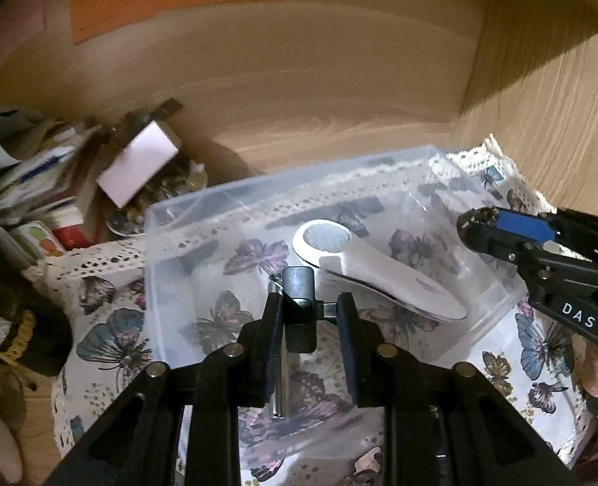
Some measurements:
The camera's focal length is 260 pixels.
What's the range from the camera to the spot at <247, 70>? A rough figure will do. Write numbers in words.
twenty-one centimetres
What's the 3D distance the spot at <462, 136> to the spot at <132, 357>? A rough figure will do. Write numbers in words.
fifty-two centimetres
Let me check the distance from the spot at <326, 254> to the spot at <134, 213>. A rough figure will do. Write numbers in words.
sixteen centimetres
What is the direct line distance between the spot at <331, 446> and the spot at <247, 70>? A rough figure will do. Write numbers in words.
thirty-two centimetres
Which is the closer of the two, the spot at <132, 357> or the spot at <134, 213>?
the spot at <132, 357>
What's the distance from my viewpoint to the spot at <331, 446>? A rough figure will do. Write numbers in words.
twelve centimetres
